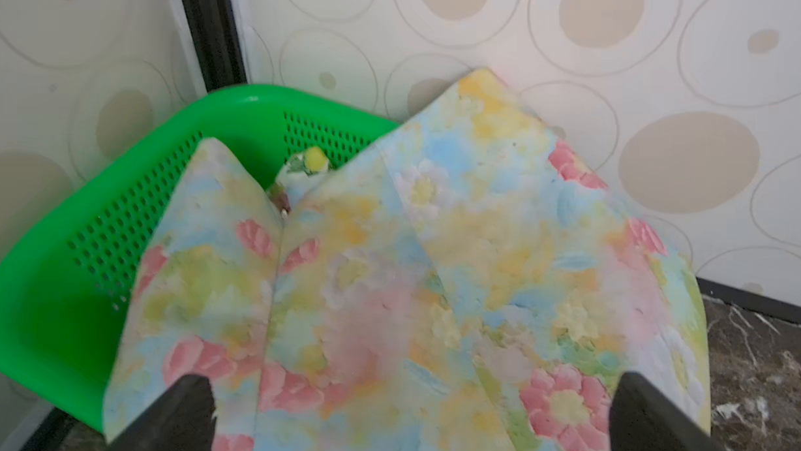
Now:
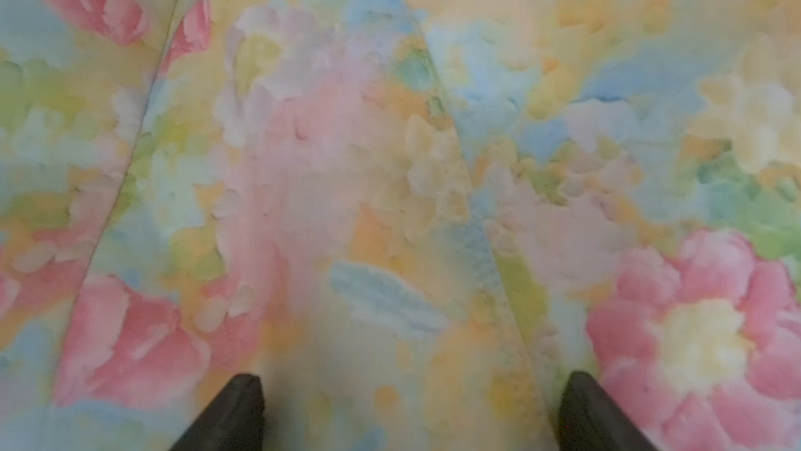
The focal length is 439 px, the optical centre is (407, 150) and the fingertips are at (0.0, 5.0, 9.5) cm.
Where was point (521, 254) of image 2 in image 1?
[486, 366]
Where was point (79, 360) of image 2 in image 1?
[268, 393]
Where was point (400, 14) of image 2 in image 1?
[424, 259]
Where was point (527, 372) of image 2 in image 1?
[492, 412]
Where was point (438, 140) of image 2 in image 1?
[444, 314]
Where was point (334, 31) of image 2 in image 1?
[394, 262]
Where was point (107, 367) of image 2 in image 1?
[280, 396]
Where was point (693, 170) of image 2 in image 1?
[555, 339]
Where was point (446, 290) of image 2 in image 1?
[450, 377]
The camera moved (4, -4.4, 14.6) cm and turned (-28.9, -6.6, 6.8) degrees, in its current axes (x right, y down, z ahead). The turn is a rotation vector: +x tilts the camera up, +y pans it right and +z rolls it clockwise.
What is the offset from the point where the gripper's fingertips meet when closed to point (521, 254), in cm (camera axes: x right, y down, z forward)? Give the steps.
Match in image 1: (486, 366)
Lens distortion: small, but non-square pixels can throw off triangulation
Estimated depth ≈ 9.8 cm
Right of the camera = (x − centre x) × depth / focal length = (521 − 407) × 9.8 / 439 = 2.5 cm
Down from the camera = (y − centre y) × depth / focal length = (254 − 150) × 9.8 / 439 = 2.3 cm
Offset = (right, down, depth) − fingertips = (2.5, 2.3, 9.8) − (0.0, 5.0, 9.5) = (2.5, -2.7, 0.3) cm
Between the fingers? no
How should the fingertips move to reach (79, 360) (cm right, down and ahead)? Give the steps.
Match in image 1: (268, 393)
Lens distortion: small
With the camera's turn undone = (268, 393) rotated by (28.9, 6.6, -6.8) degrees = (350, 157)
Parallax in x = 350 − 79 = 271 px
Pixels from centre = 350 − 407 = -57 px
Depth = (focal length × move right − pixels from centre × move ahead) / parallax = (439 × 4 − (-57) × 14.6) / 271 = (1756 − (-832.2)) / 271 = 2588.2 / 271 = 9.6 cm
Right of the camera ≈ -7.2 cm
Down from the camera ≈ 4.3 cm
Offset = (right, down, depth) − fingertips = (-7.2, 4.3, 9.6) − (0.0, 5.0, 9.5) = (-7.2, -0.7, 0.1) cm
Between the fingers? no
